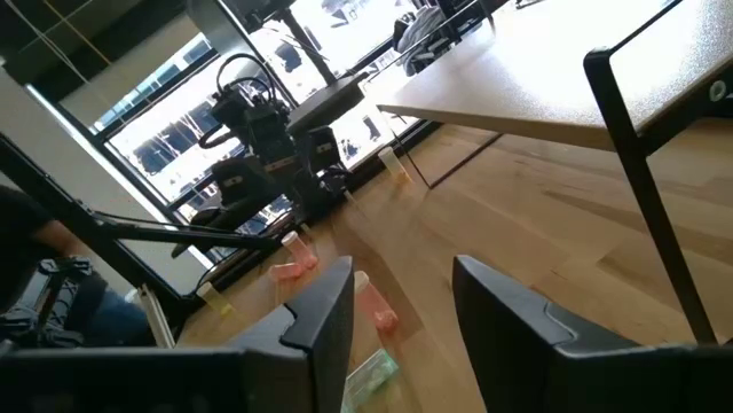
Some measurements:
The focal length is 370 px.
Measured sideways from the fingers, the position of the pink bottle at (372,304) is 1.4 centimetres left.
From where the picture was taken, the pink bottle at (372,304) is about 41.2 centimetres away.
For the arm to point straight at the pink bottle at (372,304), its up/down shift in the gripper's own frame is 18.9 centimetres down.
